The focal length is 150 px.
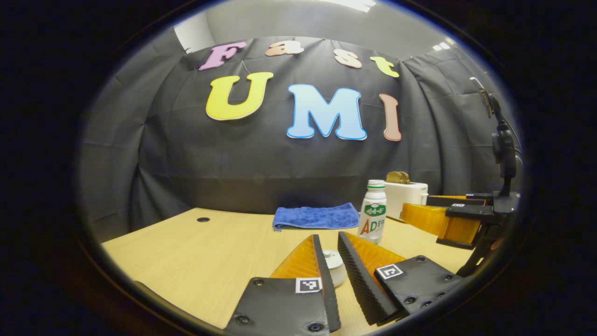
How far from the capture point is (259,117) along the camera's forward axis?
0.634 m

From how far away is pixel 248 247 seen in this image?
0.343 meters

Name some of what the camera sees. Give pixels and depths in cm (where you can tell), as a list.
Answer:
- folded blue towel (315, 217): 55.5 cm
- white teapot lid (332, 261)
- bottle (373, 217): 25.6 cm
- wooden table (196, 261): 21.7 cm

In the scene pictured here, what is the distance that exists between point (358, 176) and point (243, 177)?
21.23 inches

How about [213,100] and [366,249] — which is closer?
[366,249]

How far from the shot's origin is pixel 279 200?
65.5 centimetres

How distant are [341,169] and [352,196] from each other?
163mm

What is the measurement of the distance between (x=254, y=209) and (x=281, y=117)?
0.500m

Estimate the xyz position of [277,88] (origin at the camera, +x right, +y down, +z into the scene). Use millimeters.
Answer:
(-108, -477, 653)

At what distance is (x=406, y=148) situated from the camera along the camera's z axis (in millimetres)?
684

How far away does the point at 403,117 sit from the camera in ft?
2.248

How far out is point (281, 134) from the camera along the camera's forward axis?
0.642 meters

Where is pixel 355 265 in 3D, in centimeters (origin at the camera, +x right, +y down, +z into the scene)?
(3.8, 7.3, 7.4)

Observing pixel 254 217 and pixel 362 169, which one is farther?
pixel 362 169

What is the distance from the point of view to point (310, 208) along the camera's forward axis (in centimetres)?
64.6

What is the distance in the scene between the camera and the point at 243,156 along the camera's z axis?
627 mm

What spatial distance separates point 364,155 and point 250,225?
2.035ft

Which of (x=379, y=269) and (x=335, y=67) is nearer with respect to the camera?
(x=379, y=269)
